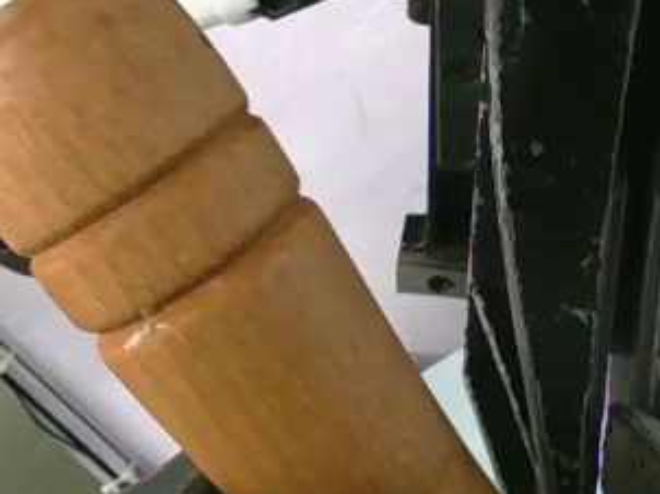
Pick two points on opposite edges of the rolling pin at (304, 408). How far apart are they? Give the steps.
Real size ≈ 2.6 cm
Edge pixels: (211, 477), (396, 341)
Apparent size = √((396 - 211)² + (477 - 341)²) = 230 px
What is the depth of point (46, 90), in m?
0.093
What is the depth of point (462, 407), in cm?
78.3
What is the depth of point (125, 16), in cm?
9.7
